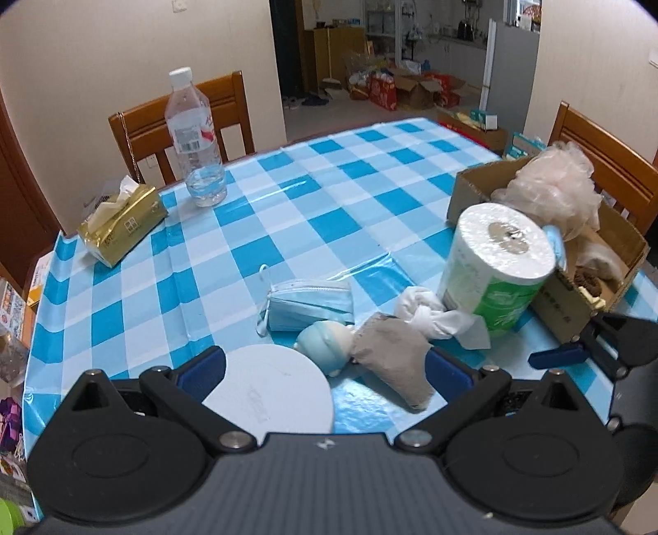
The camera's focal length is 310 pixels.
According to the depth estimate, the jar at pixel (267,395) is 19 centimeters from the camera.
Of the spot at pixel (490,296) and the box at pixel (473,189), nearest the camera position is the spot at pixel (490,296).
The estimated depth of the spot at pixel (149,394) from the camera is 7 centimeters.
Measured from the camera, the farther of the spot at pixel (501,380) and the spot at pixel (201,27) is the spot at pixel (201,27).
